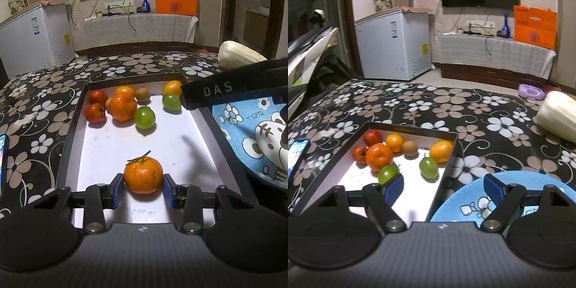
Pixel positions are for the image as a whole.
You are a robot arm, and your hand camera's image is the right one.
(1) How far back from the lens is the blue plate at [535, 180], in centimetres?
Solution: 17.6 cm
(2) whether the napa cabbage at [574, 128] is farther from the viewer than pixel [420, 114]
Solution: no
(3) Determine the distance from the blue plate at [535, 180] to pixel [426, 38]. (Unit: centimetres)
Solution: 211.5 cm
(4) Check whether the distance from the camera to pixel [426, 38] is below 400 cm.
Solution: yes
